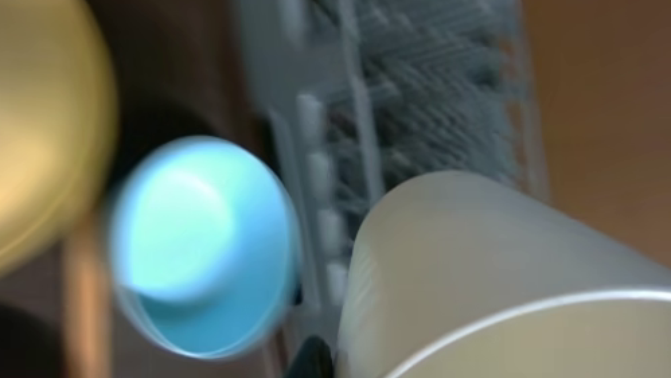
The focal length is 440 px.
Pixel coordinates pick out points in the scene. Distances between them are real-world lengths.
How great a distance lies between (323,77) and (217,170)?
0.092 m

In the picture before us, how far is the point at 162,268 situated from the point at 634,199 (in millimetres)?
798

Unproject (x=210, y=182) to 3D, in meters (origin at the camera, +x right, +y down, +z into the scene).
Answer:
(-0.080, -0.004, 0.278)

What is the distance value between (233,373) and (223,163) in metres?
0.148

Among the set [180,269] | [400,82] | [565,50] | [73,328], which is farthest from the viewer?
[565,50]

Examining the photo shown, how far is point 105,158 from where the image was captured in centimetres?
24.2

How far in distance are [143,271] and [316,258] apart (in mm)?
116

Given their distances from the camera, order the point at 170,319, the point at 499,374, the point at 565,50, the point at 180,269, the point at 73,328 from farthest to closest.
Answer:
the point at 565,50, the point at 180,269, the point at 170,319, the point at 73,328, the point at 499,374

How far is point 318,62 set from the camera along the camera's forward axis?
29.0 centimetres

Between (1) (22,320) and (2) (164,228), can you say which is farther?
(2) (164,228)

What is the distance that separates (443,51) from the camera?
1.879 feet

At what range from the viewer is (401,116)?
50.5 cm

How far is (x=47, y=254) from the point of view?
21.3cm

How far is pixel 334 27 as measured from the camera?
28.0 cm

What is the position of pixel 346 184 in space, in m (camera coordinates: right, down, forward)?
(0.007, -0.003, 0.294)

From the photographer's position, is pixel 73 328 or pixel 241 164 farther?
pixel 241 164

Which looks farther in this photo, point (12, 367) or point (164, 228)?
point (164, 228)

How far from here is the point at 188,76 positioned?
29.3 centimetres

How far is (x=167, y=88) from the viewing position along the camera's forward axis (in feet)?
0.916

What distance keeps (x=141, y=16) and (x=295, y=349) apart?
252mm

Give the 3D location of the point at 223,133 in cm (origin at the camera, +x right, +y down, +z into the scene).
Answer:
(-8.0, -3.9, 31.2)

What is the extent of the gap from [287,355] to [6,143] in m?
0.229

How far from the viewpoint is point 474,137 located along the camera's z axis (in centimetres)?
63.7
